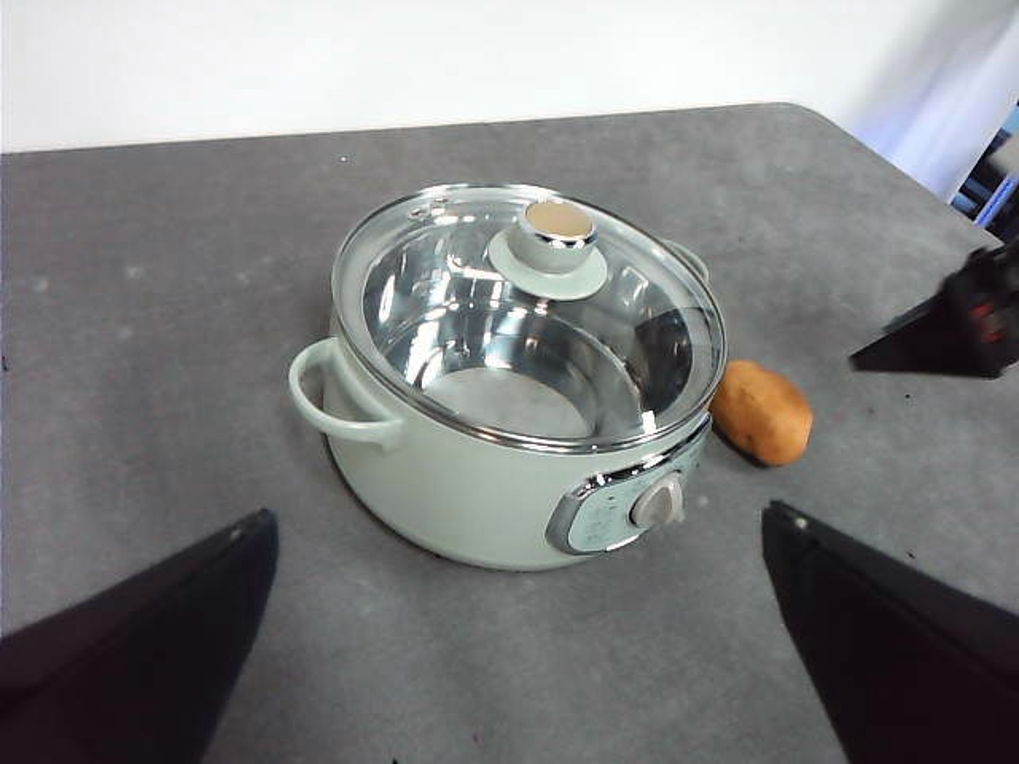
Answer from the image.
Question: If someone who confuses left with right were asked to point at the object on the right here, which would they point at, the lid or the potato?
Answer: the lid

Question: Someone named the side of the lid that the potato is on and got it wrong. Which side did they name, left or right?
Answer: left

